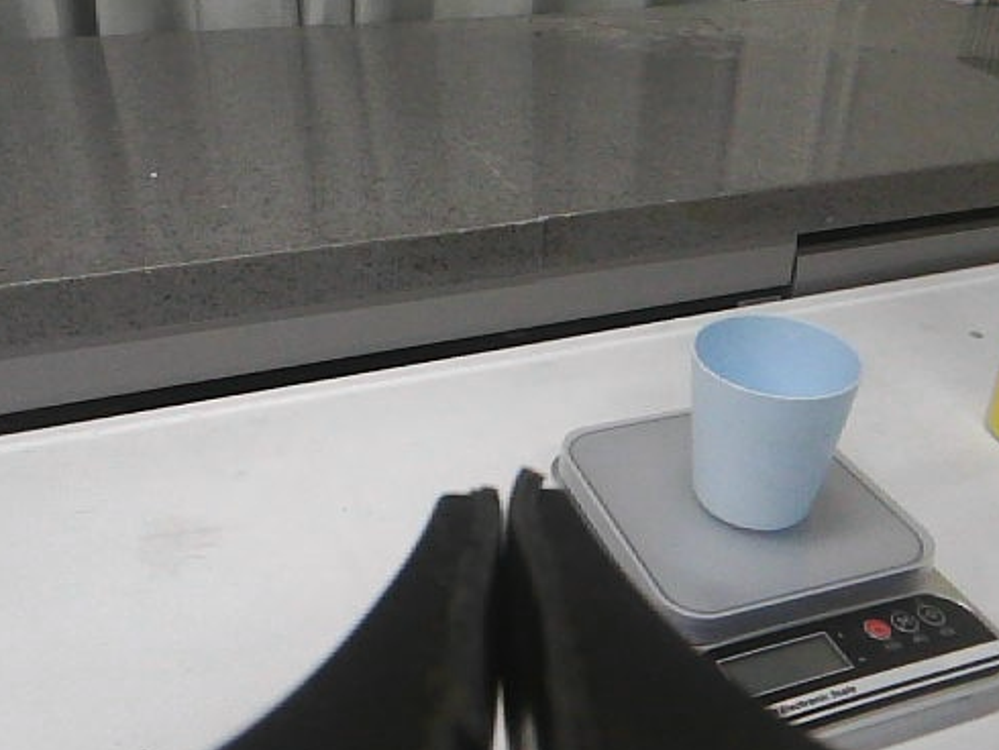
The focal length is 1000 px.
Estimate, in the real 3D scene, the distance from the scale @ x=785, y=557 to the cup @ x=775, y=416. Answer in cm. A rough figure will do. Answer: 8 cm
What size is the cup @ x=775, y=416 along its longest edge? Answer in cm. A rough figure will do. Answer: 10 cm
gripper aperture needed for the cup @ x=775, y=416? Answer in cm. A rough figure will do. Answer: 7 cm
How far does the scale @ x=785, y=557 lie from the point of view of this shot? Answer in cm. A rough figure will do. Answer: 46 cm
